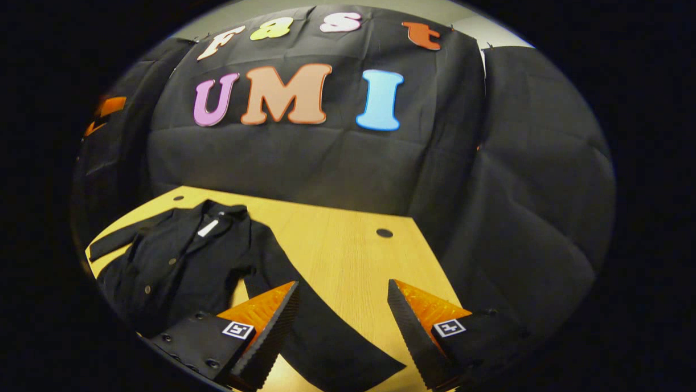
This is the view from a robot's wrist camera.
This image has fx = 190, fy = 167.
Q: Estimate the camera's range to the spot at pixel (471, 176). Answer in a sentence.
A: From where the picture was taken, the spot at pixel (471, 176) is about 786 millimetres away.
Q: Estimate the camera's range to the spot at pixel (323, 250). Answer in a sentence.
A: From where the picture was taken, the spot at pixel (323, 250) is about 432 millimetres away.
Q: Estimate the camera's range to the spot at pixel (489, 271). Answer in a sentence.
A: From where the picture was taken, the spot at pixel (489, 271) is about 559 millimetres away.
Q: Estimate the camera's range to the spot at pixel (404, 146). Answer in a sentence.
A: From where the picture was taken, the spot at pixel (404, 146) is about 712 millimetres away.
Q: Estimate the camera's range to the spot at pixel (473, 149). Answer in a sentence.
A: From where the picture was taken, the spot at pixel (473, 149) is about 752 millimetres away.
